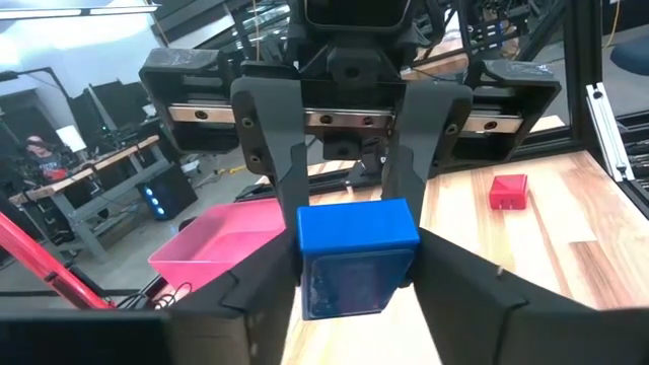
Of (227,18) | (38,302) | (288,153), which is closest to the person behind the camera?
(288,153)

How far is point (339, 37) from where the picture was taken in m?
0.153

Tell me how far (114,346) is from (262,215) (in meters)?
0.643

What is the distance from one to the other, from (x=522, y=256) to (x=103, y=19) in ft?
17.407

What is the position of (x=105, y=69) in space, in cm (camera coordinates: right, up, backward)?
(-273.8, 144.4, -403.3)

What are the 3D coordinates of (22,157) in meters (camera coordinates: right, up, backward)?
(-2.871, 0.266, -3.070)

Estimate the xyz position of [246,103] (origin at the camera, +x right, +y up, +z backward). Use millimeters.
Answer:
(-34, 35, -139)

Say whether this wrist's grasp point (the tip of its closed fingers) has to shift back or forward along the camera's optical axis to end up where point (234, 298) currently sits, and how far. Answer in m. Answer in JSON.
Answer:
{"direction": "back", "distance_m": 0.049}

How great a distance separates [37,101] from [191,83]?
4468 millimetres

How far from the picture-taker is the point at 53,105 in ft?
11.469

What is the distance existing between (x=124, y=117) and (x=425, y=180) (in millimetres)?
4404

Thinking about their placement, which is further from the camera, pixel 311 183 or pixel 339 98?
pixel 311 183

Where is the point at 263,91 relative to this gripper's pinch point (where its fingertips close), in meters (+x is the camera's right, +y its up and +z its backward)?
(-0.036, 0.058, -0.025)

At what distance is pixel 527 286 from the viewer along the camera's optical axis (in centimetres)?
6.5

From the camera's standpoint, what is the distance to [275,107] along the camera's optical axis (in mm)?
136

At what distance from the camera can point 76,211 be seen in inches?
121.47

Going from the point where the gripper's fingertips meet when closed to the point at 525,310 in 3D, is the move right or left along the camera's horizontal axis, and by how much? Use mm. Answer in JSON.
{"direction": "right", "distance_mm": 24}

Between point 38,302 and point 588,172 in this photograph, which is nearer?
point 588,172

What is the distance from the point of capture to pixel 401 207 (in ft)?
0.350

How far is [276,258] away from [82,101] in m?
4.371

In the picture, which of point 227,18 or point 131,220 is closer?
point 131,220

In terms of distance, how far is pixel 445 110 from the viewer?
0.454ft

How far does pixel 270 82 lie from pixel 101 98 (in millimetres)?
4366

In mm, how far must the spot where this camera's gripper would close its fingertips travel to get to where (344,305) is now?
29

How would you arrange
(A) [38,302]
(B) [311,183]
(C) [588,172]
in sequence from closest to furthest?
1. (C) [588,172]
2. (B) [311,183]
3. (A) [38,302]

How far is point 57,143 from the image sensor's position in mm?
3276

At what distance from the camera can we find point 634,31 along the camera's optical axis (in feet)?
9.258
